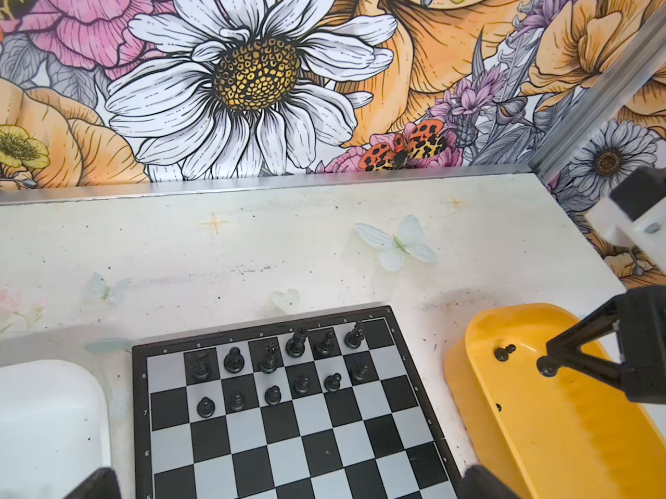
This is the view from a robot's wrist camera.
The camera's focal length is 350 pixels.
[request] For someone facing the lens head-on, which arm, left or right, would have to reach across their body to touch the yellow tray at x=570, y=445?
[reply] Right.
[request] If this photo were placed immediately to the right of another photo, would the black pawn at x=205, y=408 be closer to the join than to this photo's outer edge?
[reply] Yes.
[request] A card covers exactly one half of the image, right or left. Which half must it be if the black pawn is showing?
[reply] Right.
